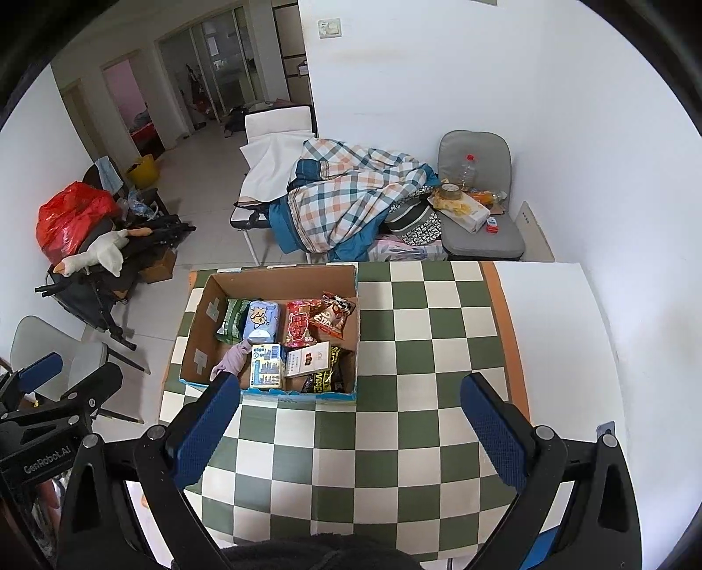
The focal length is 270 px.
**depth of the point at column 533, row 413**
43.2 centimetres

**Check whether the point at column 451, row 505 lies at a greater depth than the point at column 265, row 402.**
no

**How far from the point at column 265, row 402 is the point at column 580, row 290?**
87.4 centimetres

